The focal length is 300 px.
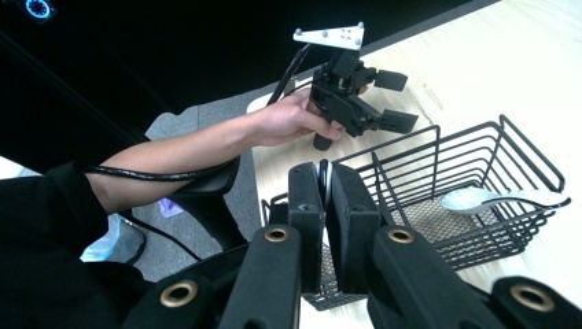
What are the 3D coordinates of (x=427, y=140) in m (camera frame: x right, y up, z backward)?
(0.182, 0.032, -0.396)

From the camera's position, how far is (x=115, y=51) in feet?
3.613

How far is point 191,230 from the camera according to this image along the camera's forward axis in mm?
1268

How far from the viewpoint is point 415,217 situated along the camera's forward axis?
1.140ft

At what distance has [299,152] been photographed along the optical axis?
454mm

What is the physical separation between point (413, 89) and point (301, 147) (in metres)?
0.191

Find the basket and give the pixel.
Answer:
[427,170]

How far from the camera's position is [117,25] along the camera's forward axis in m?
1.008

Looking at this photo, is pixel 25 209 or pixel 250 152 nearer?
pixel 25 209

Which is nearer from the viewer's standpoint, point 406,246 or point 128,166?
point 406,246

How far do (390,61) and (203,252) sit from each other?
1014 millimetres

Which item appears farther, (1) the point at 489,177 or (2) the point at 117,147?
(2) the point at 117,147

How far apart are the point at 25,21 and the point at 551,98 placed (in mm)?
1279

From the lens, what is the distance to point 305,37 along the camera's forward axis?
12.27 inches

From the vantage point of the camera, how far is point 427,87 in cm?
44.5

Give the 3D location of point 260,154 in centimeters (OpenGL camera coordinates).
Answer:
(-4.9, 1.6, -47.9)

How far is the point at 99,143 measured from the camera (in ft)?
3.928

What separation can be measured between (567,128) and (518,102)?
2.41 inches
